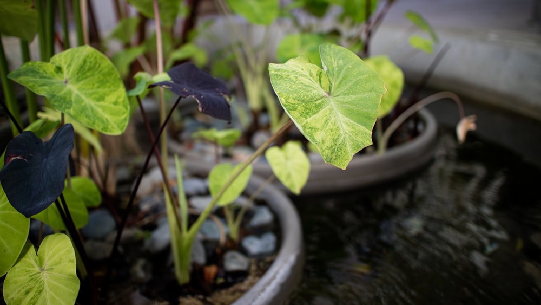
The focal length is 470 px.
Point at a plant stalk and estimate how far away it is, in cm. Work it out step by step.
Position in the image: (132, 201)
Opposite edges: (101, 293), (179, 97)
Size in pixels = √((179 − 101)² + (293 − 97)²) = 211 px
True size ≈ 32.0 cm
Distance = focal length × true size ÷ size in pixels = 470 × 32.0 ÷ 211 = 71.3 cm
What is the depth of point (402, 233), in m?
1.032
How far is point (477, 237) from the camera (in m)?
1.004
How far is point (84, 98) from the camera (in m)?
0.632
